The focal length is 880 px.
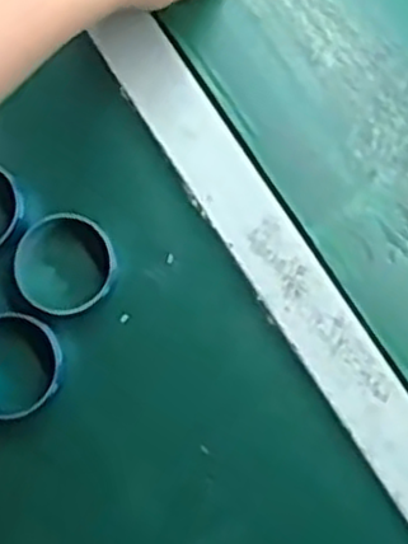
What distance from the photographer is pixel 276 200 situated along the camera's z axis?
0.661 meters

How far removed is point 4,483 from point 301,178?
1.000 ft

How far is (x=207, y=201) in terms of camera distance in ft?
2.173

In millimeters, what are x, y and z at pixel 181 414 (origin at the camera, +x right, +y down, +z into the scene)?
(-16, 99, 653)

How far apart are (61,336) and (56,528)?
0.130 m

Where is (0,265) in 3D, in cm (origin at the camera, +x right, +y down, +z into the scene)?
(-14.6, -0.6, 65.0)

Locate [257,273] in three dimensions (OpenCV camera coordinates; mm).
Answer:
(39, 0, 655)

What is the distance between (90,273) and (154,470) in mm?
150

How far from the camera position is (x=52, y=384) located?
25.66 inches

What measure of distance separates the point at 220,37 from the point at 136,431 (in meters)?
0.300

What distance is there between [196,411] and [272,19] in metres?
0.301

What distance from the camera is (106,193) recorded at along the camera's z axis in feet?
2.197

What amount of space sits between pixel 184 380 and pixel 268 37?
0.267 metres

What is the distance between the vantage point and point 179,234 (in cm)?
66.5

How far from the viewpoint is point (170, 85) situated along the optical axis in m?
0.671

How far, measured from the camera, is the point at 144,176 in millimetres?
668

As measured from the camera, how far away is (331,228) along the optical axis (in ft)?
2.161

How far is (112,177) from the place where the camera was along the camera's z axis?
67.0 centimetres
